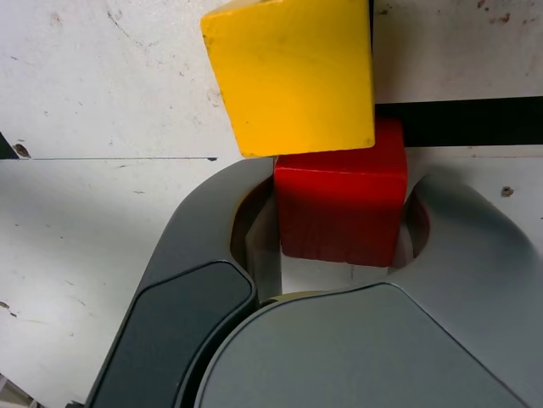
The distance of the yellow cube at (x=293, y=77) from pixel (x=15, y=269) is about 28.1 centimeters.
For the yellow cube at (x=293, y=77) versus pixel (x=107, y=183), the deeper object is pixel (x=107, y=183).
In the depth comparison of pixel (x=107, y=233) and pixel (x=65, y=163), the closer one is pixel (x=65, y=163).
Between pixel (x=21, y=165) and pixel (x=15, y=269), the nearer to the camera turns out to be pixel (x=21, y=165).
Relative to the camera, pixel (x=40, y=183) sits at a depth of 18.6 centimeters.
